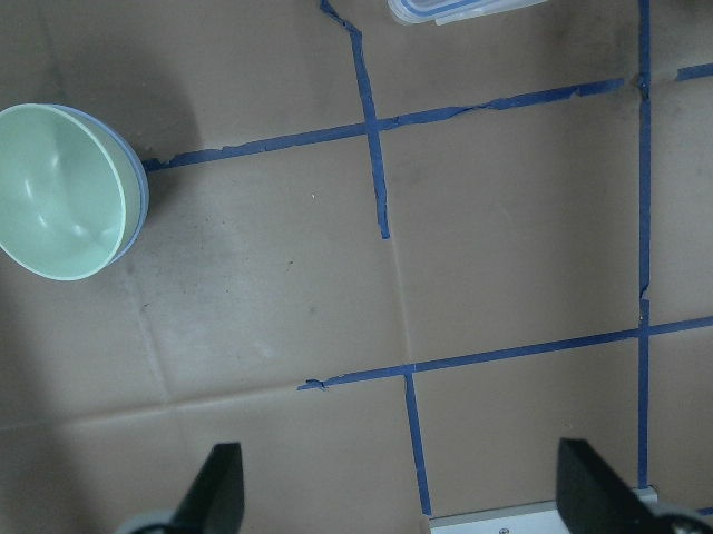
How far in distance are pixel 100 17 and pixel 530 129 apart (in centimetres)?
37.1

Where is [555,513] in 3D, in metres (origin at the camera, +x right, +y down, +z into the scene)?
(0.211, 0.276, 0.565)

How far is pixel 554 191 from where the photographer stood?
46.4cm

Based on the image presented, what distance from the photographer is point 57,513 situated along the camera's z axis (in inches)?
22.17

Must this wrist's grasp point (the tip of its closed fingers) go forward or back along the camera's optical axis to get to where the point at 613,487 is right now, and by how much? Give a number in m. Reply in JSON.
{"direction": "back", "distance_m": 0.042}

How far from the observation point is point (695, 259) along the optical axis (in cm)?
48.6

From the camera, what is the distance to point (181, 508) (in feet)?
0.37

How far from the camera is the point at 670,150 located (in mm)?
455

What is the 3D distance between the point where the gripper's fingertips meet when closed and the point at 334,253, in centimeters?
33.0

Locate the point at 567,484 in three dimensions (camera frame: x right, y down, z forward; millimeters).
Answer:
(55, 60, 138)

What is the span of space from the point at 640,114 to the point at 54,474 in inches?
26.82

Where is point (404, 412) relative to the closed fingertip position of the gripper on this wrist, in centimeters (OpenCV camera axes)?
(3.2, 9.4, 37.2)

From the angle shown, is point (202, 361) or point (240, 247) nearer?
point (240, 247)

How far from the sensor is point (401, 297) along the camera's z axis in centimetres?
49.3

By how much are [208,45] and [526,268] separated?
34.3cm

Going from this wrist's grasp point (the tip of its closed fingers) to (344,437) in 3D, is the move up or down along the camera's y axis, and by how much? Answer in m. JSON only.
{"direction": "down", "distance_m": 0.123}

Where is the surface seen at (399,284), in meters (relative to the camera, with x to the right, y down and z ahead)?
(0.034, 0.020, 0.489)

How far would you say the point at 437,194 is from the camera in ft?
1.52

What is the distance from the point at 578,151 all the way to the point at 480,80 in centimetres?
10.8

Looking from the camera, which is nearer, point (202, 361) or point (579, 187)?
point (579, 187)

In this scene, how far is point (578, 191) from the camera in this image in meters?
0.46

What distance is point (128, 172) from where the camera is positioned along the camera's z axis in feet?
1.29

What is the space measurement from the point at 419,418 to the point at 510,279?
0.17m

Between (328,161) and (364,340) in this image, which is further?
(364,340)

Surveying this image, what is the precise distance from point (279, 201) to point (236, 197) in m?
0.04
